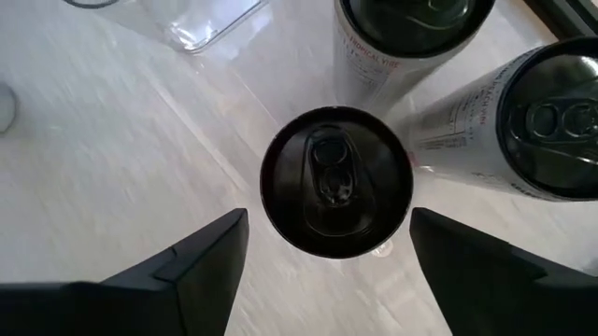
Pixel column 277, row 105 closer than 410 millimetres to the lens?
Yes
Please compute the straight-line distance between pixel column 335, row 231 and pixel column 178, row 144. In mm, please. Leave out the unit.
214
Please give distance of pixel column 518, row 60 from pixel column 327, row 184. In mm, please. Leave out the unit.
82
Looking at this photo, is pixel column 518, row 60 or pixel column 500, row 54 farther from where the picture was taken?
pixel column 500, row 54
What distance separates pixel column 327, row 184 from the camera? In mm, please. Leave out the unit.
113
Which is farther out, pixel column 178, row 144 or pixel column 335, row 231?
pixel column 178, row 144
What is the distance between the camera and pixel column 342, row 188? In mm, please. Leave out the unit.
113
